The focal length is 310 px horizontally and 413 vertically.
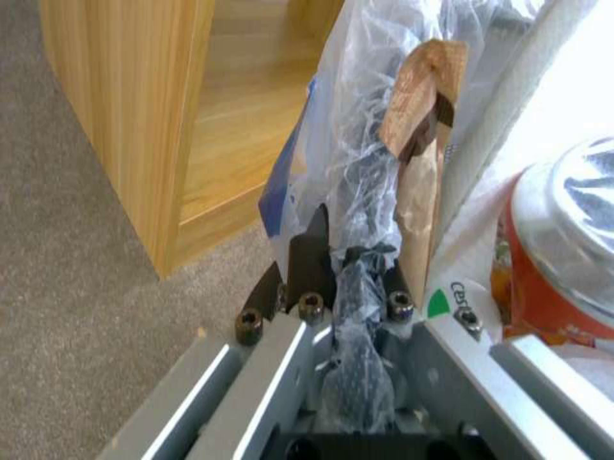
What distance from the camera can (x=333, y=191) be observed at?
0.432 ft

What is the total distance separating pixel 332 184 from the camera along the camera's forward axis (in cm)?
13.3

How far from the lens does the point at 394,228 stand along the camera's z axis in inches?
4.75

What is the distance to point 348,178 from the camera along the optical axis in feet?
0.410

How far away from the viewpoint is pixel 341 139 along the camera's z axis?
0.131 m

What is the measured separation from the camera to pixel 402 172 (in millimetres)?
119
